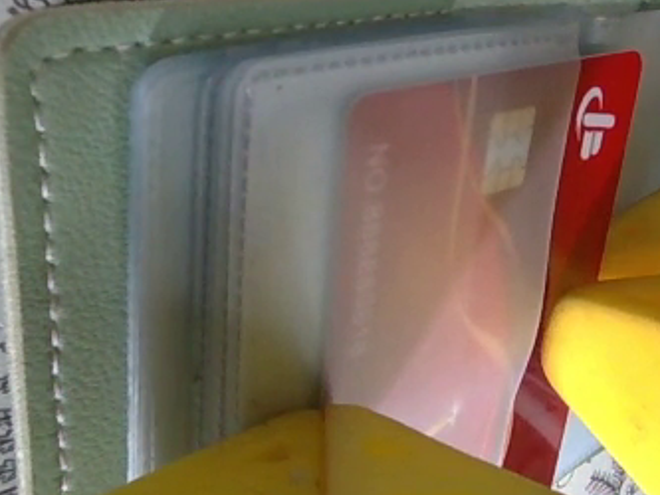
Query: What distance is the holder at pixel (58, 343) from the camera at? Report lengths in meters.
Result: around 0.077 m
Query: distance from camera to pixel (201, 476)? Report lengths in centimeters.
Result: around 7.7 cm
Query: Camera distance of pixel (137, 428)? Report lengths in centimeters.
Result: around 8.5 cm
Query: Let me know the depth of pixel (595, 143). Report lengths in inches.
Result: around 4.5 in
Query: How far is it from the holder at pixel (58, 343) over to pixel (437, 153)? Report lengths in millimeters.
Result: around 47 mm
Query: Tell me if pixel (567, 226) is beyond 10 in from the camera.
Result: no
